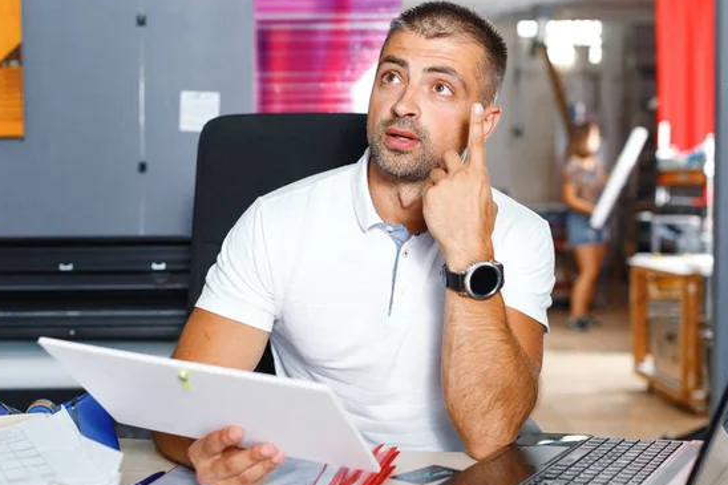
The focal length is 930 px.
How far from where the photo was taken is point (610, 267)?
1040cm

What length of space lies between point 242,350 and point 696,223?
4559mm

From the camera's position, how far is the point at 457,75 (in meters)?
1.51

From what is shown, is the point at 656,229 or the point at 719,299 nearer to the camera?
the point at 719,299

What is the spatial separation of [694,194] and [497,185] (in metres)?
5.44

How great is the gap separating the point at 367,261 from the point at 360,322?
0.33 ft

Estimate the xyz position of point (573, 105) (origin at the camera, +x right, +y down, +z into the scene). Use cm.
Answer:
(201, -132, 899)

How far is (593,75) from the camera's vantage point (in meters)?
9.95

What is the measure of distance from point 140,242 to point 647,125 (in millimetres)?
8564

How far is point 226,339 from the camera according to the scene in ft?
4.50

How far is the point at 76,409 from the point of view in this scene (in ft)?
3.54

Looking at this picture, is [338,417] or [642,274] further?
[642,274]

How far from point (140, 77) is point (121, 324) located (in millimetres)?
710

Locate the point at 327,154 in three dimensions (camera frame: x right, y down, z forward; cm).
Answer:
(-6, -16, 166)

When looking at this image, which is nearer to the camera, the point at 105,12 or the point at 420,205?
the point at 420,205

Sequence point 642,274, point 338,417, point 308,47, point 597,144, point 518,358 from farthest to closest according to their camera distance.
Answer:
point 597,144, point 642,274, point 308,47, point 518,358, point 338,417

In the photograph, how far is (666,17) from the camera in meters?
4.35

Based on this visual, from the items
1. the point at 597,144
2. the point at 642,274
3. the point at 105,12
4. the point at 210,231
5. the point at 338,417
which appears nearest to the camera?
the point at 338,417

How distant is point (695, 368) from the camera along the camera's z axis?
417 centimetres

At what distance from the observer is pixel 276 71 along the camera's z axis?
3.37m

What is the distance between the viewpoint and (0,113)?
8.16 feet

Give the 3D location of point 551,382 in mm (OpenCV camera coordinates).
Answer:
(1012, 751, 5018)

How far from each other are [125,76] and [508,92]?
7589 mm
